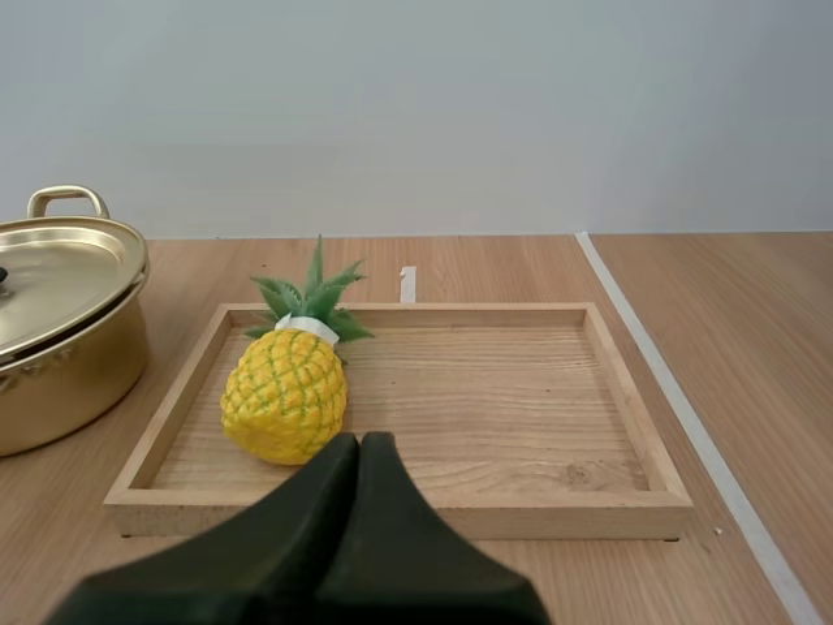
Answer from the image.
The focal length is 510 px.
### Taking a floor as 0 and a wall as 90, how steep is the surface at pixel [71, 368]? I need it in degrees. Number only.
76

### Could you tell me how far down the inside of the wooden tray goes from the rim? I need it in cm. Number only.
1.6

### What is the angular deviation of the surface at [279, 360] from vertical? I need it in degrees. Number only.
86

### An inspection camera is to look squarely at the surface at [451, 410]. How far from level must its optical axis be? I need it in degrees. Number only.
89

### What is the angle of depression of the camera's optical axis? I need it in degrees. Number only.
35

